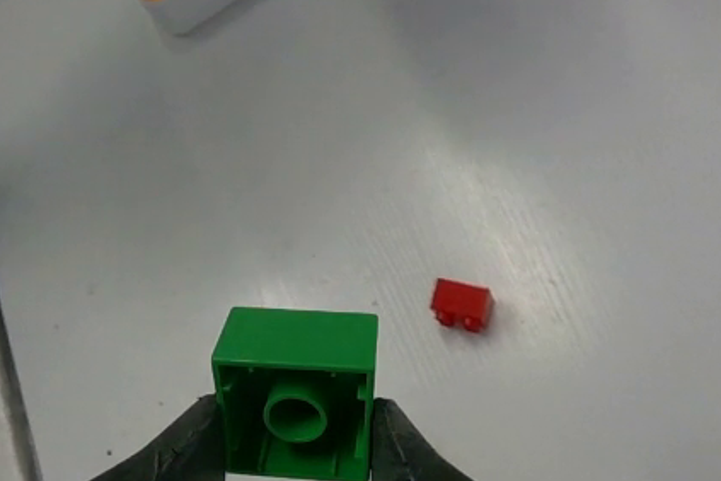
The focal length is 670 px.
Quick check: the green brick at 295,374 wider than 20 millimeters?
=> yes
